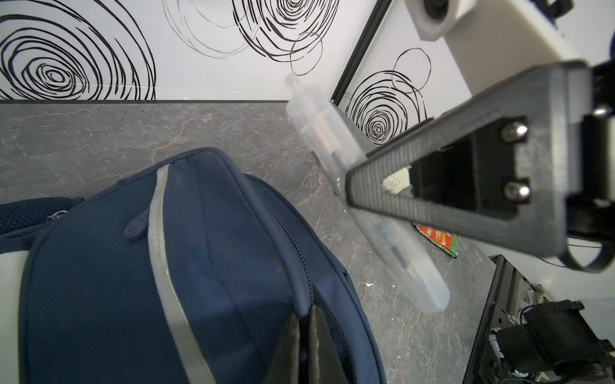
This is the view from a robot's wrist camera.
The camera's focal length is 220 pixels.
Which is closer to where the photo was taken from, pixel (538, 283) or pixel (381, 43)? pixel (538, 283)
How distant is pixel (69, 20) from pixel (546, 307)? 86.7 cm
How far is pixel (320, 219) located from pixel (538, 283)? 64.2 cm
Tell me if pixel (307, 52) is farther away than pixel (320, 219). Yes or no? yes
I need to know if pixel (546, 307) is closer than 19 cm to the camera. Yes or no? no
